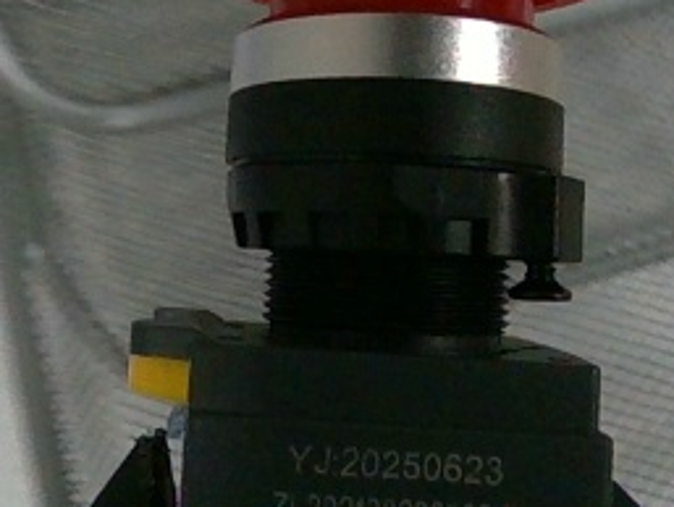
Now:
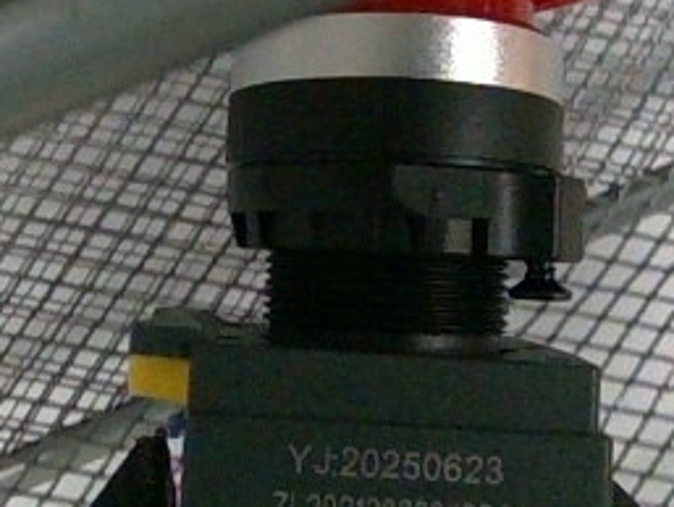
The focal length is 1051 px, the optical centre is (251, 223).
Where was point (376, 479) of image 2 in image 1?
moved
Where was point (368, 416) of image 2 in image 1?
moved
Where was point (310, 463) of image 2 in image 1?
moved
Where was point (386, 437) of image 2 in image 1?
moved
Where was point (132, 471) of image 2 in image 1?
on the gripper
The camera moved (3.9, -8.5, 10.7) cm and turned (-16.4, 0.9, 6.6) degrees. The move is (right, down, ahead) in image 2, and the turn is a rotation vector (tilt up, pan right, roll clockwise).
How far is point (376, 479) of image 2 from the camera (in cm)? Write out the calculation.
Match in image 1: it moved, so can't triangulate
Estimated depth ≈ 7.6 cm
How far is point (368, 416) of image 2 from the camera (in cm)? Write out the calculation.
Match in image 1: it moved, so can't triangulate
Estimated depth ≈ 7.6 cm
